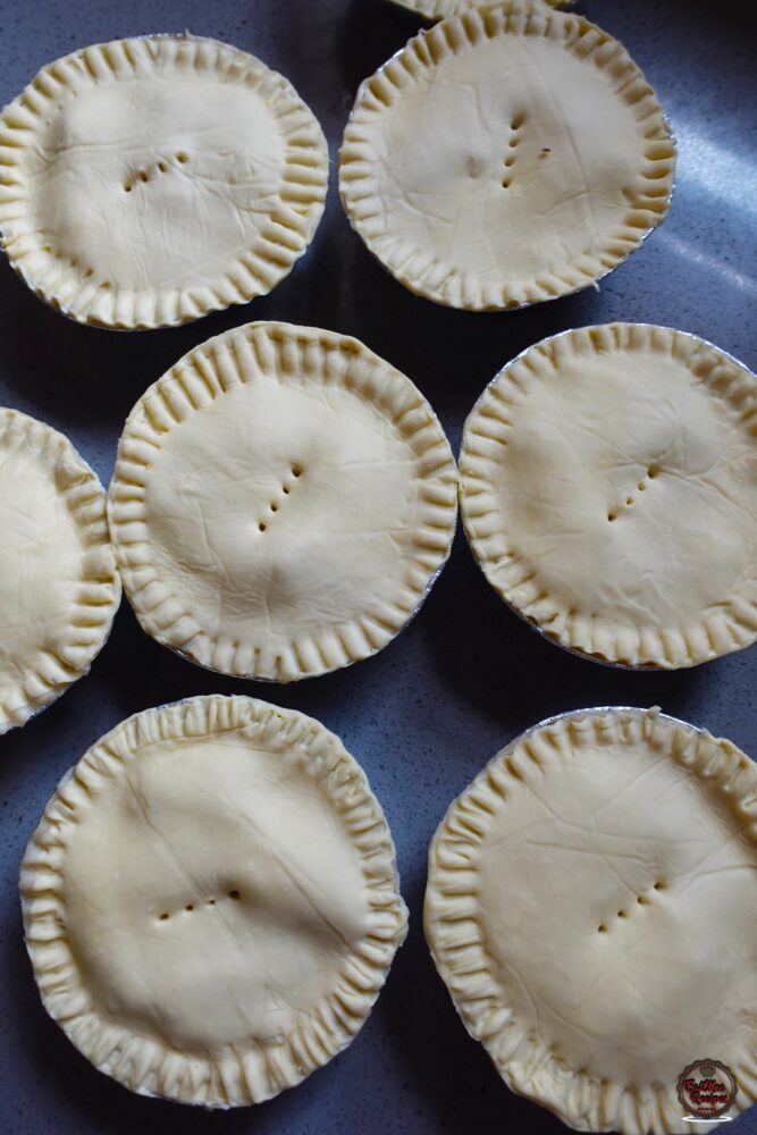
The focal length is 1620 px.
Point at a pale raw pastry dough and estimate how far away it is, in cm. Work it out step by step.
Location: (211, 899)
Opposite edges: (184, 1100), (242, 698)
Size in pixels = sqrt((242 - 184)^2 + (1100 - 698)^2) = 406 px
Physical size ≈ 12.3 cm
Depth = focal length * physical size / size in pixels = 1620 * 12.3 / 406 = 49.1 cm
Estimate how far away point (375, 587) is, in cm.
50.7
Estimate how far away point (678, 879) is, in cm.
49.3
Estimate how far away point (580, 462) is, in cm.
51.0
